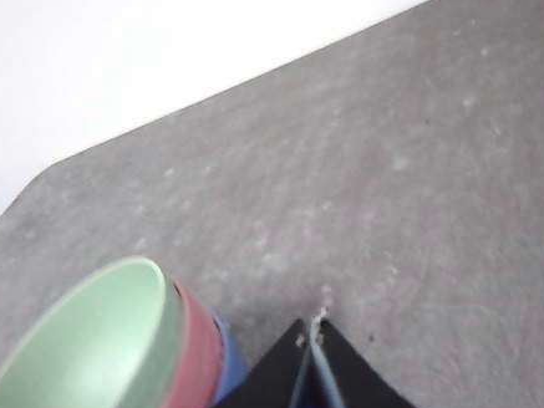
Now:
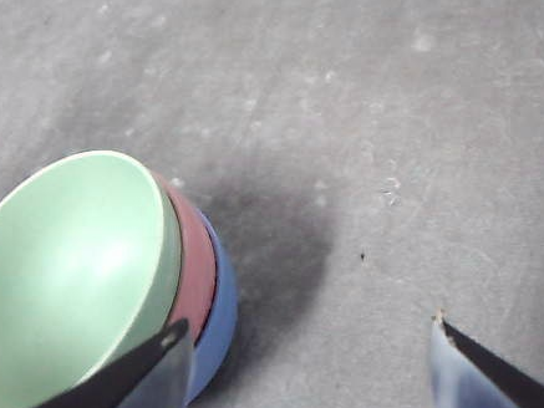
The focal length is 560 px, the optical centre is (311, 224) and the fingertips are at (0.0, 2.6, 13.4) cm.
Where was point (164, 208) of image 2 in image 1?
[166, 289]
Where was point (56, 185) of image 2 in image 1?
[81, 308]
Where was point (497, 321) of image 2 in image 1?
[509, 363]
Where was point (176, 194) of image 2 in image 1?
[181, 282]
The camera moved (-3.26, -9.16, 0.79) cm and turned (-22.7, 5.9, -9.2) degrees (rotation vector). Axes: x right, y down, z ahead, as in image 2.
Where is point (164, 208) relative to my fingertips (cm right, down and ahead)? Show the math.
Same point in image 1: (166, 289)
Lens distortion: small
Corrected for the turn = (166, 289) rotated by (22.7, -5.9, 9.2) degrees = (104, 30)
Shift in y = 30 - 208 = -178 px
Pixels from centre = 30 - 224 = -194 px
Depth = (focal length · move down - pixels from centre · move ahead) / shift = (560 · (-9.16) - (-194) · 0.79) / (-178) = (-5129.6 - (-153.26)) / (-178) = -4976.34 / (-178) = 28.0 cm
Right of the camera = (x - centre x) · depth / focal length = (164 - 311) · 28.0 / 560 = -7.3 cm
Down from the camera = (y - centre y) · depth / focal length = (208 - 224) · 28.0 / 560 = -0.8 cm
From the fingertips = (right, down, depth) - fingertips = (-7.3, -0.8, 28.0) - (0.0, 2.6, 13.4) = (-7.3, -3.4, 14.6) cm
Between the fingers? no
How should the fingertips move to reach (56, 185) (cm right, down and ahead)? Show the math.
Same point in image 1: (81, 308)
Lens distortion: small
Corrected for the turn = (81, 308) rotated by (22.7, -5.9, 9.2) degrees = (8, 35)
Shift in y = 35 - 185 = -150 px
Pixels from centre = 35 - 224 = -189 px
Depth = (focal length · move down - pixels from centre · move ahead) / shift = (560 · (-9.16) - (-189) · 0.79) / (-150) = (-5129.6 - (-149.31)) / (-150) = -4980.29 / (-150) = 33.2 cm
Right of the camera = (x - centre x) · depth / focal length = (56 - 311) · 33.2 / 560 = -15.1 cm
Down from the camera = (y - centre y) · depth / focal length = (185 - 224) · 33.2 / 560 = -2.3 cm
From the fingertips = (right, down, depth) - fingertips = (-15.1, -2.3, 33.2) - (0.0, 2.6, 13.4) = (-15.1, -4.9, 19.8) cm
Between the fingers? no
